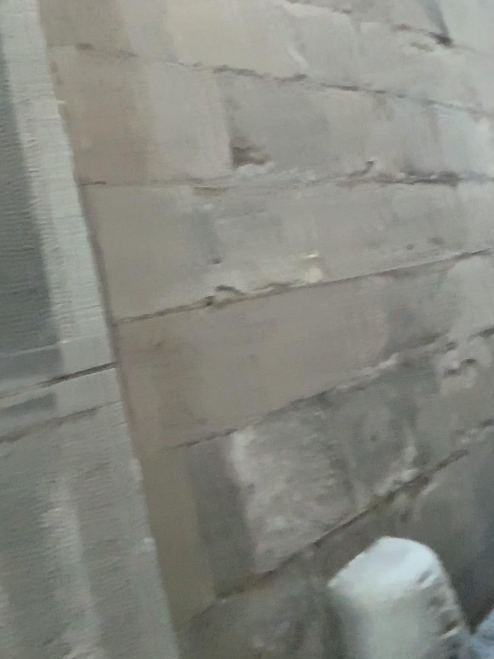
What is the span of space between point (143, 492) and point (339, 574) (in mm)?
756

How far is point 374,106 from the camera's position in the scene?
2446mm

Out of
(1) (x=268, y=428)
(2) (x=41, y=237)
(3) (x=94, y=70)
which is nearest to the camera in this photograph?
(2) (x=41, y=237)

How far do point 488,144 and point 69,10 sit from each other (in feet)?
6.75

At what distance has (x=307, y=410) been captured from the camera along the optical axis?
1.96 m

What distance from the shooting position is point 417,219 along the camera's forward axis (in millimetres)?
2532

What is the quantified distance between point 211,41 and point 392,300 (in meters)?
0.96

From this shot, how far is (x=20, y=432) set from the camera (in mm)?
1245

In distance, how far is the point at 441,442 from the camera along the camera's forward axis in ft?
7.96

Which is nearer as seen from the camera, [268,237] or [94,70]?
[94,70]

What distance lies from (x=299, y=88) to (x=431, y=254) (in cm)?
77

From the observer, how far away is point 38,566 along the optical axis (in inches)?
49.0

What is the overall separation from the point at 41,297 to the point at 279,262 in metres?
0.80

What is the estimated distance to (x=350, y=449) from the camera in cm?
207

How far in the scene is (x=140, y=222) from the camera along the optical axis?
163cm

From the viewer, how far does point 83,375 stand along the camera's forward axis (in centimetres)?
134

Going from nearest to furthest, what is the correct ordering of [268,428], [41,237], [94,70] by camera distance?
[41,237], [94,70], [268,428]

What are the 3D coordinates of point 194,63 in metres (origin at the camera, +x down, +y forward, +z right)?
(-0.67, 1.83, -0.13)

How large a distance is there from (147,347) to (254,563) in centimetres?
56

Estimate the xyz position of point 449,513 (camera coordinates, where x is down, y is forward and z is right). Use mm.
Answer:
(566, 2393, 623)

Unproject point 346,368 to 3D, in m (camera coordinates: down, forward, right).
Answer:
(0.11, 2.11, 0.28)

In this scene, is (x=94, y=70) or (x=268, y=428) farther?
(x=268, y=428)
